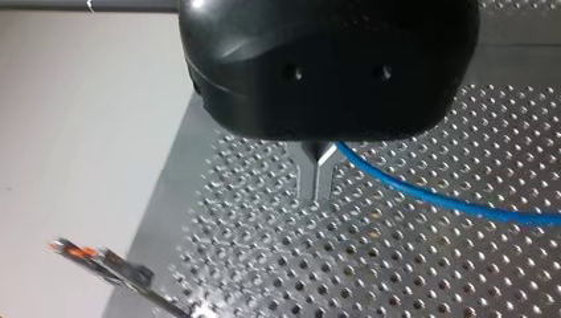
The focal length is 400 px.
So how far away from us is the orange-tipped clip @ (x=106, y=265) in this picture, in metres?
0.219 metres.
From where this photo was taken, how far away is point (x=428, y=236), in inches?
14.4 inches.
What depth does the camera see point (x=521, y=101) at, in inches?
16.9 inches.
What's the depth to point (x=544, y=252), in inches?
13.6 inches.
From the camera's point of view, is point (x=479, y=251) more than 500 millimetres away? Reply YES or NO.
NO.
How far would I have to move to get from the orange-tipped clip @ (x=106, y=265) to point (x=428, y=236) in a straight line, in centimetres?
27.0 centimetres.
